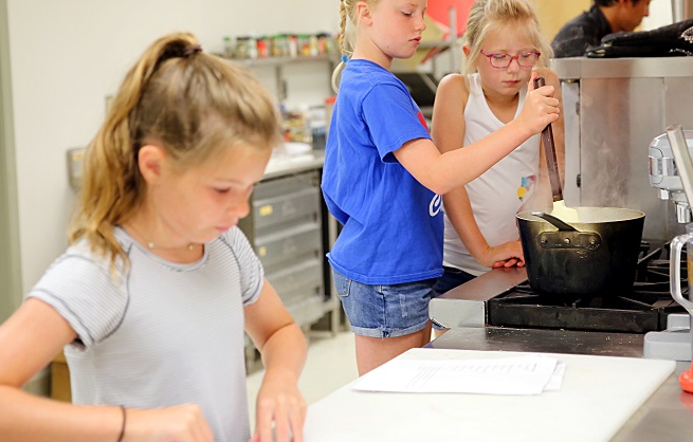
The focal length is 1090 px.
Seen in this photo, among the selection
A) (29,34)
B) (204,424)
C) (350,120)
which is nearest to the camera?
(204,424)

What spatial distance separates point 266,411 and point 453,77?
1290 mm

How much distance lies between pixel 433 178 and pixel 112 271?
88 centimetres

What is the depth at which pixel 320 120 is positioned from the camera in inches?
227

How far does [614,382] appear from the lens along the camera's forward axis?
1499 mm

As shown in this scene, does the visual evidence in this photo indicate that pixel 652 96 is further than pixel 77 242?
Yes

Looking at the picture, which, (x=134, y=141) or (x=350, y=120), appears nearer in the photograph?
(x=134, y=141)

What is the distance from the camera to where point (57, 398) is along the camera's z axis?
430 cm

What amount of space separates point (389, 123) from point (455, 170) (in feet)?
0.53

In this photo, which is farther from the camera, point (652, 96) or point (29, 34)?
point (29, 34)

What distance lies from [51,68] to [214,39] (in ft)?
3.87

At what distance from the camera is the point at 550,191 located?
2389 millimetres

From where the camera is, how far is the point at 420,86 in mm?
6283

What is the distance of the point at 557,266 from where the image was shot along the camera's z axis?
70.2 inches

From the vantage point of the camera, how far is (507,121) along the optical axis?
7.85ft

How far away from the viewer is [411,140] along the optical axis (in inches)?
81.0

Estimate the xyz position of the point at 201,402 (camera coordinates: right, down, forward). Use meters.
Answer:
(-0.18, 0.23, 1.36)

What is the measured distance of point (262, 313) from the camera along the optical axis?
5.05 feet

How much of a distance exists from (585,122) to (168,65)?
4.31ft

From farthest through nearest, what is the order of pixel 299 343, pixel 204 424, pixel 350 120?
pixel 350 120, pixel 299 343, pixel 204 424

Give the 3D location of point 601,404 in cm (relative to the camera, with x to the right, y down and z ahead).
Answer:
(33, 24, 140)

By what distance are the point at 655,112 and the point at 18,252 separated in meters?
2.75

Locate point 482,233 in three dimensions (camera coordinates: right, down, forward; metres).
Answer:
(0.30, 0.03, 2.42)
